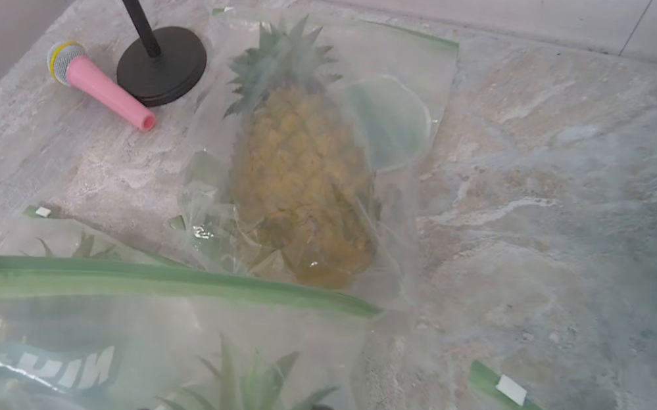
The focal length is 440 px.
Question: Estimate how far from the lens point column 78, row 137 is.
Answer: The range from the camera to point column 78, row 137 is 18.9 in.

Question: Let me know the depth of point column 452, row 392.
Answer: The distance between the lens and point column 452, row 392 is 13.6 in.

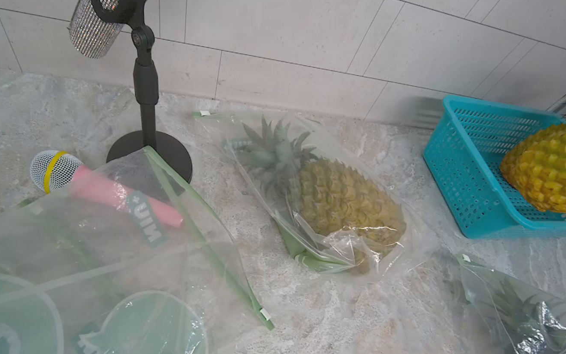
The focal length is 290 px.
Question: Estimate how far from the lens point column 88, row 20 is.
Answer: The range from the camera to point column 88, row 20 is 10.8 in.

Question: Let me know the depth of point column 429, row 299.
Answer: The distance between the lens and point column 429, row 299 is 16.6 in.

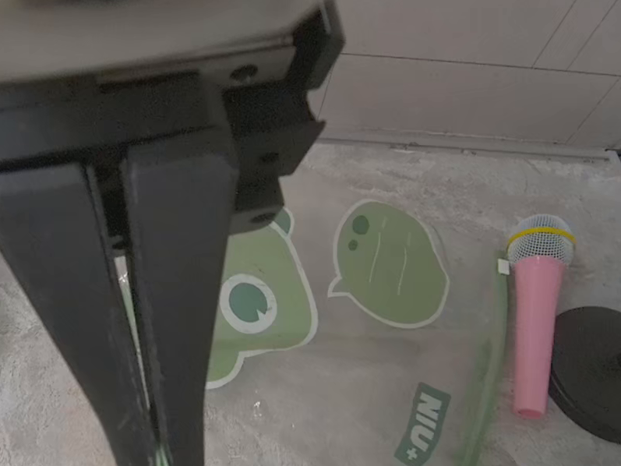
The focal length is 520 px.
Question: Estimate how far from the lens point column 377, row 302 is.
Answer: The range from the camera to point column 377, row 302 is 17.4 in.

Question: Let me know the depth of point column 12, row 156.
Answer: The distance between the lens and point column 12, row 156 is 3.3 in.

